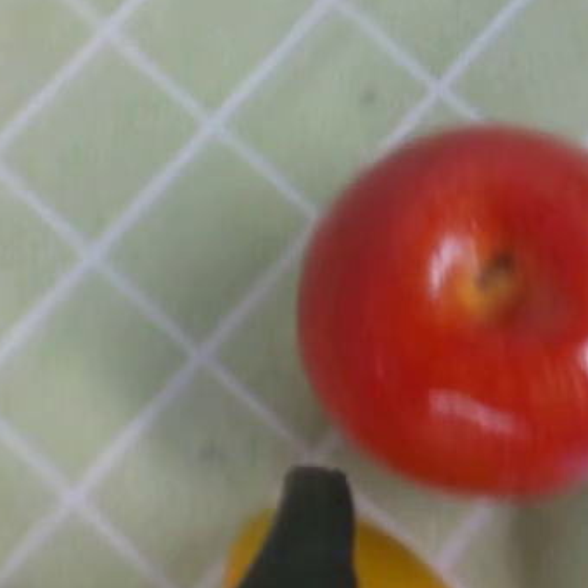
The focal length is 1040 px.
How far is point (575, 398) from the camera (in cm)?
19.7
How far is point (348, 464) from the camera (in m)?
0.26
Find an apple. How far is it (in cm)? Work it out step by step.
Pixel: (490, 305)
Edges: (462, 492), (514, 129)
Apparent span = √((514 − 462)² + (492 − 129)²) = 367 px
Physical span ≈ 7.5 cm
Distance from the camera = focal length × physical span / apparent span = 1040 × 7.5 / 367 = 21.3 cm
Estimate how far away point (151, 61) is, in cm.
28.5
